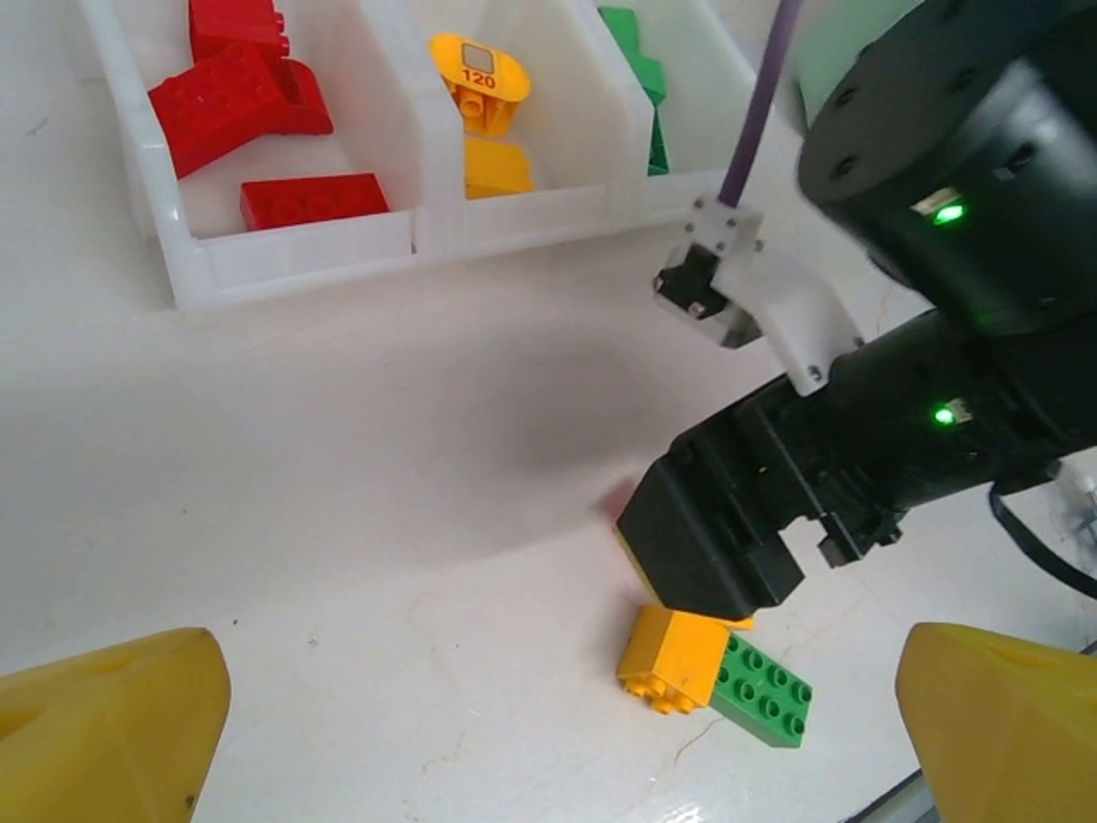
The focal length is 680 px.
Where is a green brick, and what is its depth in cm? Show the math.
Position in the image: (760, 695)
Endpoints: (742, 726), (781, 667)
Size in the image = √((781 - 742)² + (726 - 667)²) = 71 px
Physical size ≈ 3.4 cm
Distance = focal length · physical size / size in the image = 680 · 3.4 / 71 = 32.6 cm
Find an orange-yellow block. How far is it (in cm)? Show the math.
Position in the image: (672, 659)
Endpoints: (628, 647), (717, 675)
Size in the image = √((717 - 628)² + (675 - 647)²) = 93 px
Physical size ≈ 4.1 cm
Distance = focal length · physical size / size in the image = 680 · 4.1 / 93 = 30.0 cm
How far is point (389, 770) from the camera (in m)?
0.261
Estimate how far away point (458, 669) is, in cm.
28.7
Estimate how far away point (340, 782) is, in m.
0.252
